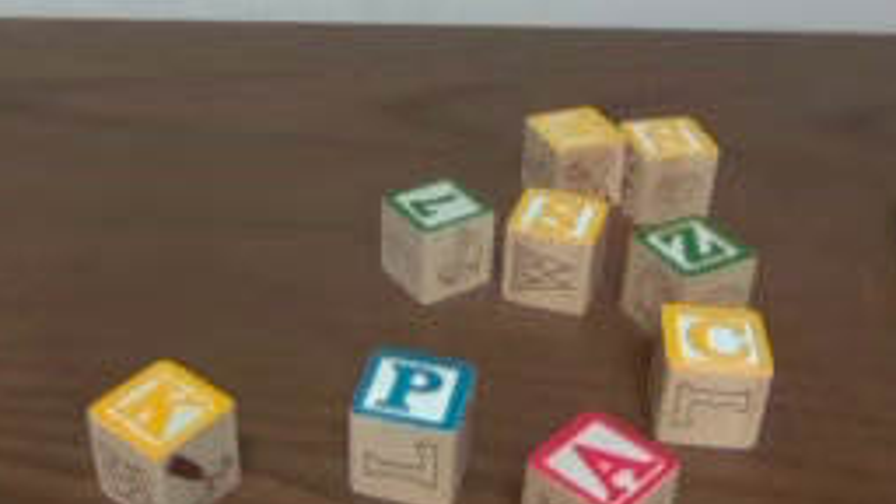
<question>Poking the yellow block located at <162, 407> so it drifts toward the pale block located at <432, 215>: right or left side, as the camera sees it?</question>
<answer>left</answer>
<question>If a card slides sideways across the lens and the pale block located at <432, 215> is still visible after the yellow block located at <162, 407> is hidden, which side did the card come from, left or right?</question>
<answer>left</answer>
